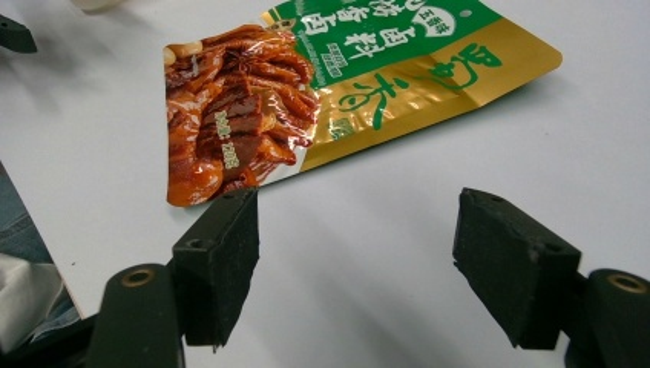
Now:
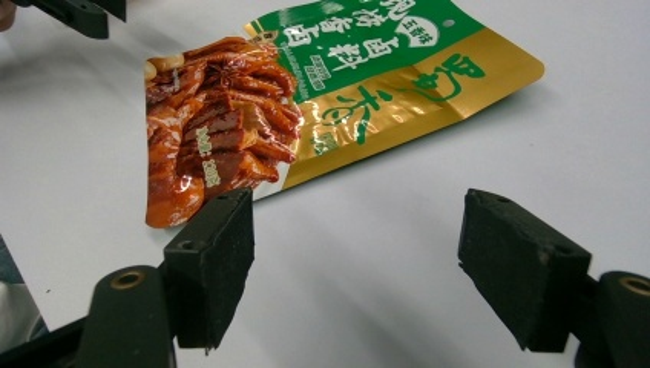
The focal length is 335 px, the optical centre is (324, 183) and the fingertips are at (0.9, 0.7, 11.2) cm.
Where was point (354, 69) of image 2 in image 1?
[371, 57]
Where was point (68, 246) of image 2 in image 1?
[91, 222]
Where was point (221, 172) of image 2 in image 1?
[240, 155]
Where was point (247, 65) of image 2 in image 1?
[265, 51]
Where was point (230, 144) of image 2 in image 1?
[249, 128]
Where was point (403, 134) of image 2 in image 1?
[420, 120]
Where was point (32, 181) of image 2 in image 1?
[56, 160]
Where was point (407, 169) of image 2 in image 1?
[422, 155]
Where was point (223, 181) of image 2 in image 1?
[241, 163]
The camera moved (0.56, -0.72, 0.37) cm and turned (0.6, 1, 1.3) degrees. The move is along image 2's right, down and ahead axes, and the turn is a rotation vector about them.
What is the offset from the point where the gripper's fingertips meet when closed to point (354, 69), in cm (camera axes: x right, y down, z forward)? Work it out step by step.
In image 1: (371, 57)
Lens distortion: small
Without the rotation = (371, 57) rotated by (-0.6, -1, -1.3) degrees = (362, 60)
Disparity in y = 60 - 69 = -9 px, too small to triangulate
Depth by eye: about 22.3 cm
Right of the camera = (x - centre x) * depth / focal length = (354 - 324) * 22.3 / 335 = 2.0 cm
Down from the camera = (y - centre y) * depth / focal length = (69 - 183) * 22.3 / 335 = -7.6 cm
Offset = (right, down, depth) - fingertips = (2.0, -7.6, 22.3) - (0.9, 0.7, 11.2) = (1.1, -8.3, 11.1) cm
Between the fingers? no
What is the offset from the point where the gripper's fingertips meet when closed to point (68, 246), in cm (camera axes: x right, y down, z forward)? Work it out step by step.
In image 1: (91, 222)
Lens distortion: small
Without the rotation = (91, 222) rotated by (-0.6, -1, -1.3) degrees = (83, 231)
Disparity in x = 83 - 68 = 15 px
Pixels from centre = 83 - 324 = -241 px
Depth = (focal length * move right - pixels from centre * move ahead) / disparity = (335 * 0.56 - (-241) * 0.37) / 15 = (187.6 - (-89.17)) / 15 = 276.77 / 15 = 18.5 cm
Right of the camera: about -14.3 cm
Down from the camera: about 3.5 cm
Offset = (right, down, depth) - fingertips = (-14.3, 3.5, 18.5) - (0.9, 0.7, 11.2) = (-15.2, 2.8, 7.3) cm
Between the fingers? no
